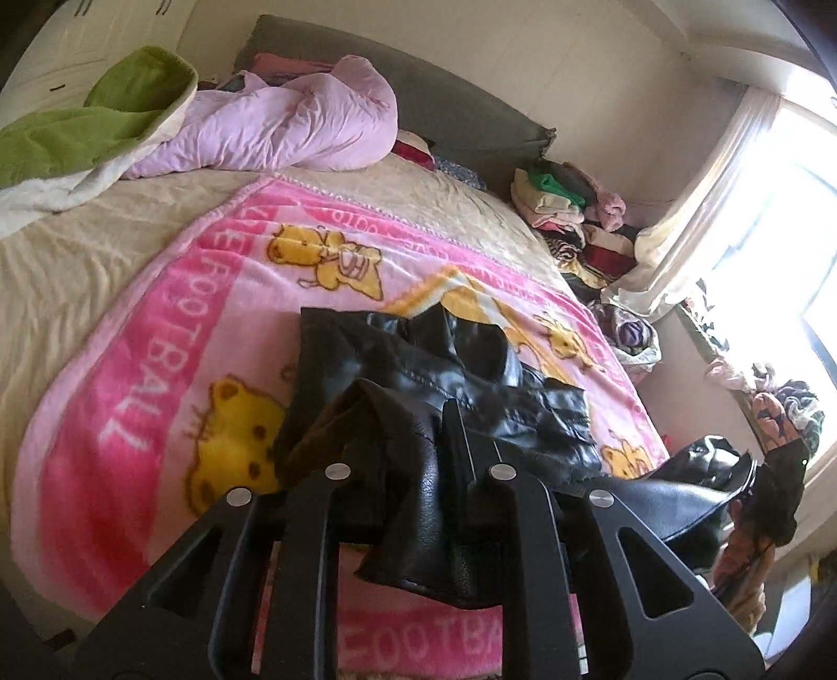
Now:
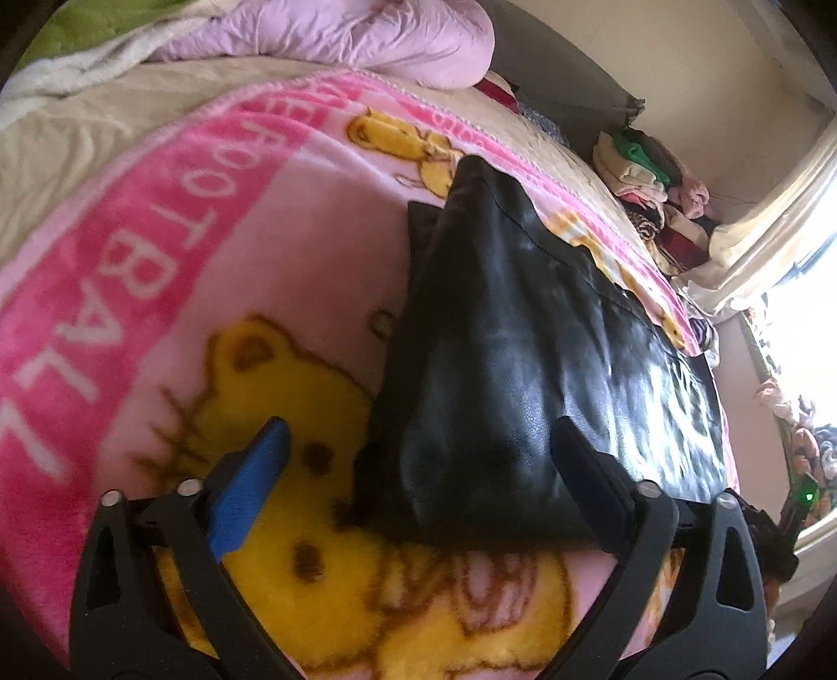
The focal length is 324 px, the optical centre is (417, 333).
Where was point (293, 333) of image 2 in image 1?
[246, 382]
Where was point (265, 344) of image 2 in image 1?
[233, 387]
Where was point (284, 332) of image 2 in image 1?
[242, 381]
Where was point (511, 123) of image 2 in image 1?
[421, 184]
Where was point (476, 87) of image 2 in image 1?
[391, 154]
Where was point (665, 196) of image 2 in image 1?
[581, 217]
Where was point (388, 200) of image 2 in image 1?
[291, 305]
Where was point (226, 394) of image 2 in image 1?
[219, 408]
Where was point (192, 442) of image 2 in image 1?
[207, 427]
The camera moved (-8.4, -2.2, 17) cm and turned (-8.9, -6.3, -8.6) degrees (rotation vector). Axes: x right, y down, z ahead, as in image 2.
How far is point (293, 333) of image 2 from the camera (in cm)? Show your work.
In image 1: (246, 382)
Lens distortion: too large to triangulate
Depth ≈ 14.0 cm
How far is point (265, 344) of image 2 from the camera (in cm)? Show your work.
In image 1: (233, 387)
Lens distortion: too large to triangulate
Depth ≈ 12.9 cm
